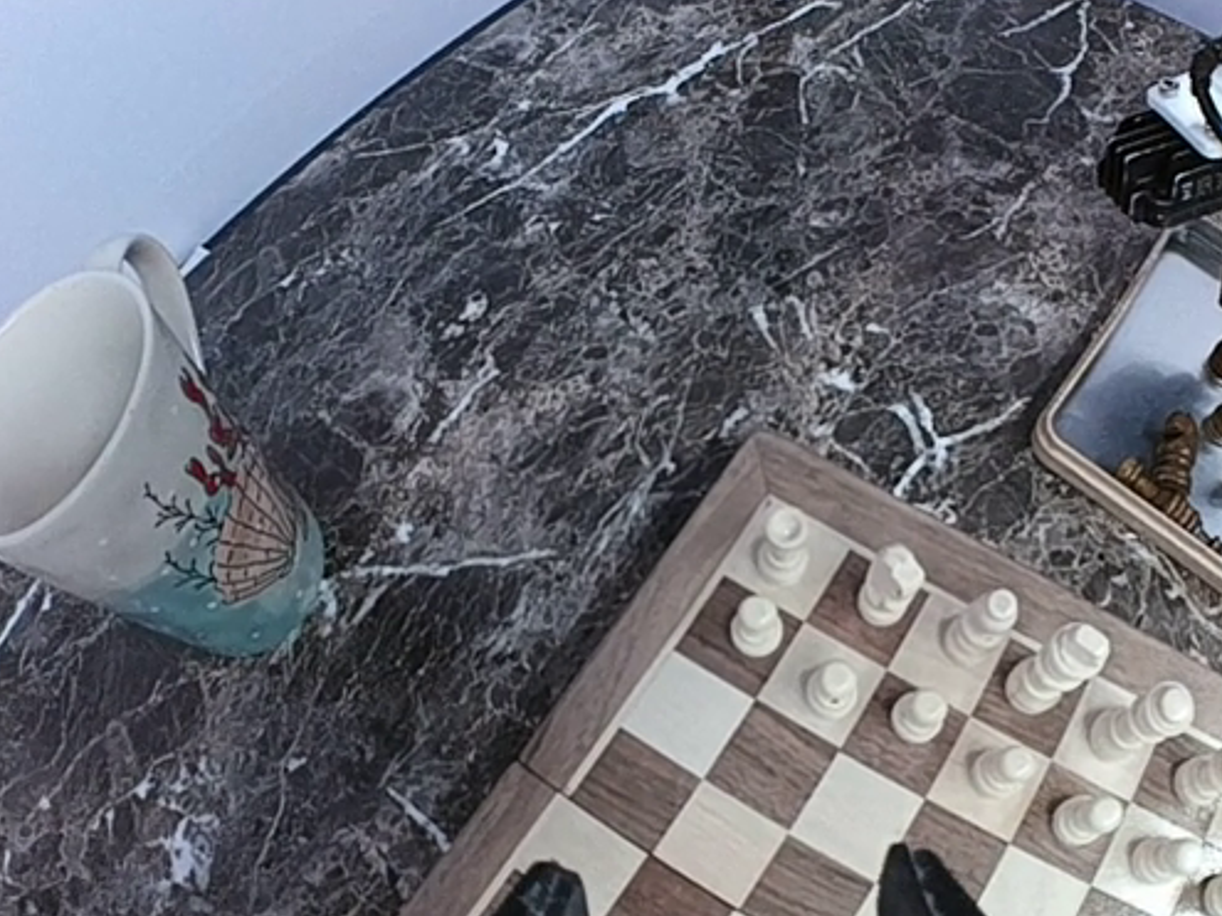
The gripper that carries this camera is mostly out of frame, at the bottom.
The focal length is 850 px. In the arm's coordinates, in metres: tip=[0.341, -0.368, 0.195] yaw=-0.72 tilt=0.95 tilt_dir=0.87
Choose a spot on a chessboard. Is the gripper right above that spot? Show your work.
Chessboard: at (727, 818)
Spot straight below the gripper: (749, 895)
Gap right in the picture ≈ -0.006 m
Gap up in the picture ≈ 0.024 m
Picture right, in the arm's axes = (cos(yaw), sin(yaw)) = (cos(-0.72), sin(-0.72)) = (0.752, -0.659)
Picture up, in the arm's axes = (-sin(yaw), cos(yaw)) = (0.659, 0.752)
Move = gap right × picture right + gap up × picture up = -0.006 × (0.752, -0.659) + 0.024 × (0.659, 0.752) = (0.011, 0.022) m
New position = tip + move = (0.341, -0.368) + (0.011, 0.022) = (0.352, -0.346) m
Length of the move = √(0.011² + 0.022²) = 0.025 m
Lined up (within 0.02 m)? 0.025 ≥ 0.02, so no
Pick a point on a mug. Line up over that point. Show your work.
Mug: at (102, 472)
Spot straight below the gripper: (749, 895)
Gap right in the picture ≈ -0.161 m
Gap up in the picture ≈ 0.085 m
Picture right, in the arm's axes = (cos(yaw), sin(yaw)) = (cos(-0.72), sin(-0.72)) = (0.752, -0.659)
Picture up, in the arm's axes = (-sin(yaw), cos(yaw)) = (0.659, 0.752)
Move = gap right × picture right + gap up × picture up = -0.161 × (0.752, -0.659) + 0.085 × (0.659, 0.752) = (-0.065, 0.170) m
New position = tip + move = (0.341, -0.368) + (-0.065, 0.170) = (0.276, -0.198) m
Length of the move = √((-0.065)² + 0.170²) = 0.182 m
Lined up already (within 0.02 m)? 0.182 ≥ 0.02, so no
